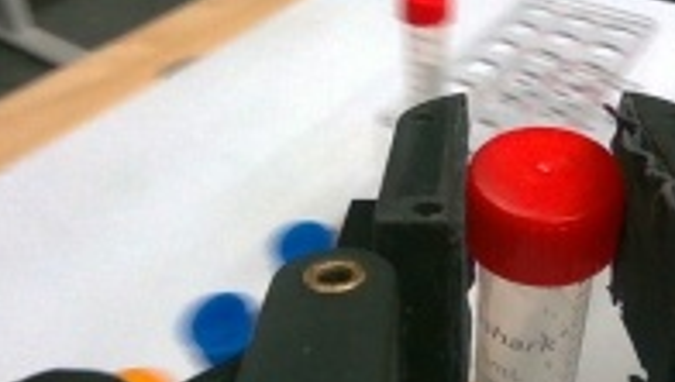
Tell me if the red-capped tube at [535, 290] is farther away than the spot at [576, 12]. No.
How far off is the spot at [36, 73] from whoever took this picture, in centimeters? 176.7 centimeters.
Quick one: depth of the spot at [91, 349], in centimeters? 33.8 centimeters.
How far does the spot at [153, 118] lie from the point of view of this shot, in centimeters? 47.0 centimeters.
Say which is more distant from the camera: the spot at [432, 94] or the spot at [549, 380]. The spot at [432, 94].
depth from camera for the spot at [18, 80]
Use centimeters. 175.4 centimeters.
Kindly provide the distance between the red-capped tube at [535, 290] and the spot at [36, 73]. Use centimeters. 182.7 centimeters.
